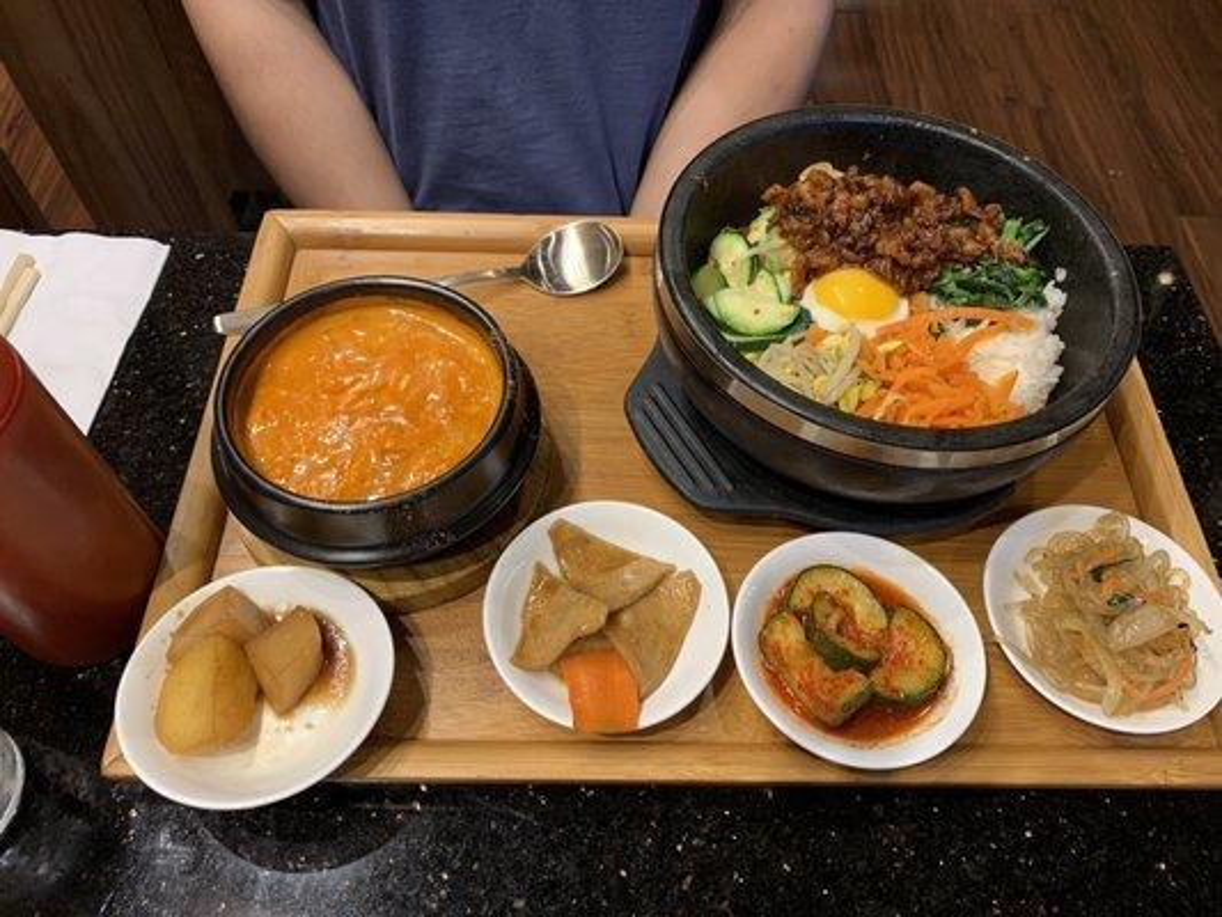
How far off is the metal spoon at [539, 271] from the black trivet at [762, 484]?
~164 millimeters
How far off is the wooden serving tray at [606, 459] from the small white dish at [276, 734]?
~187 millimeters
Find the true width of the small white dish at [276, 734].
~108 millimeters
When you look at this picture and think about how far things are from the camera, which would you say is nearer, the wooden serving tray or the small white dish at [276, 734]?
The small white dish
